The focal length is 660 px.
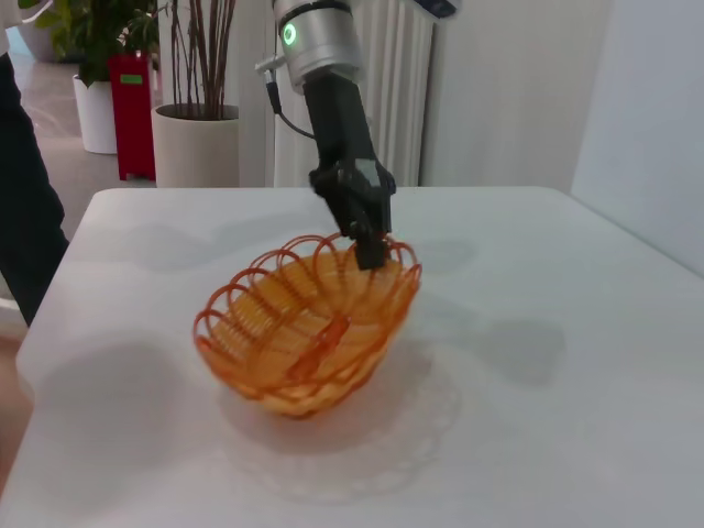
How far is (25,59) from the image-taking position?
14.371 ft

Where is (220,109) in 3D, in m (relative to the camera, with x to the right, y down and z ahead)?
(-0.455, -0.512, 2.196)

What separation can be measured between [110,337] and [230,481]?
0.602 ft

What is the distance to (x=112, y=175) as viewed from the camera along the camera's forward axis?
110.86 inches

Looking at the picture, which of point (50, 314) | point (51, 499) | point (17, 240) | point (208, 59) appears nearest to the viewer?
point (51, 499)

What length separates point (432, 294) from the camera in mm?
581

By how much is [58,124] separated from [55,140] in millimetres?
146

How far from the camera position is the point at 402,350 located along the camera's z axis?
0.49 metres

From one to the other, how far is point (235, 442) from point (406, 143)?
127.7 centimetres

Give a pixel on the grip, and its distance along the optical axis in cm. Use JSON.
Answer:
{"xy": [367, 243], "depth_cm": 46.2}

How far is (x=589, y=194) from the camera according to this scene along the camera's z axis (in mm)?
856

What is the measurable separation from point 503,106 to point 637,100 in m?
0.41

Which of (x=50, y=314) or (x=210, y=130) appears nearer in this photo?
(x=50, y=314)

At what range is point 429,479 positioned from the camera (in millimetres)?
363

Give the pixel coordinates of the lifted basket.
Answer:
[308, 323]

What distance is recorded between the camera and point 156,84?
9.085 feet

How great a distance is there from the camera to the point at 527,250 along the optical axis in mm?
691

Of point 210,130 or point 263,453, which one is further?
point 210,130

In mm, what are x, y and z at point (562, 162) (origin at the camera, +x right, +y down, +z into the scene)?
(292, -148, 961)
